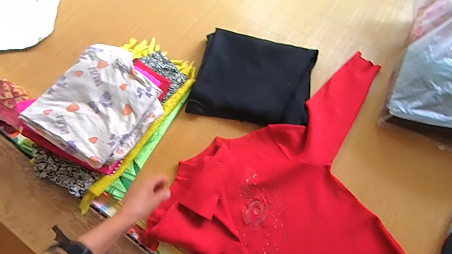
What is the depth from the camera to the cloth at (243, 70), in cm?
72.4
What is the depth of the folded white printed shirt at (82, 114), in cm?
58.6
